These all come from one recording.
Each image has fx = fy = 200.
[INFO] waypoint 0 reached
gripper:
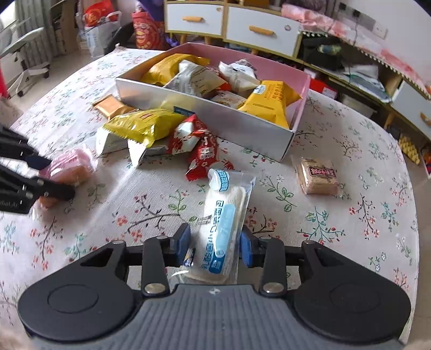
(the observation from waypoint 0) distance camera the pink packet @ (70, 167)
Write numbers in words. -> One hundred sixty-seven millimetres
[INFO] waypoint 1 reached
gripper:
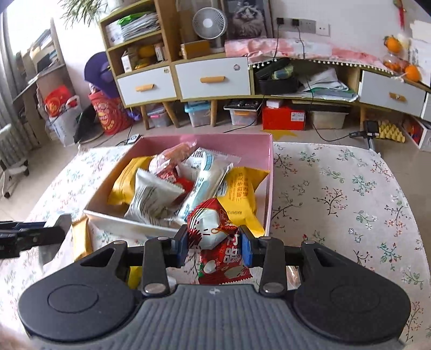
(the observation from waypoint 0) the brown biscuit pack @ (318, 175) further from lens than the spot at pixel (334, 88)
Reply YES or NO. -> NO
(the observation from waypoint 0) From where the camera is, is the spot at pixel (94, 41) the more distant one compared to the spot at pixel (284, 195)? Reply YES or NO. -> YES
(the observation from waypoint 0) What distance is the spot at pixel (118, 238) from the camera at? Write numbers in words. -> One hundred fifty-six millimetres
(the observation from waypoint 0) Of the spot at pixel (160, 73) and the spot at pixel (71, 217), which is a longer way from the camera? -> The spot at pixel (160, 73)
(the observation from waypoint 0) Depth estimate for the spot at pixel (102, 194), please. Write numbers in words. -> One hundred eighty-four millimetres
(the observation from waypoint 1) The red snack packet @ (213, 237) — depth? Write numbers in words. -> One hundred twenty-one millimetres
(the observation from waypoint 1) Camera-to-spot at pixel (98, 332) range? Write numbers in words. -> Thirty-three millimetres
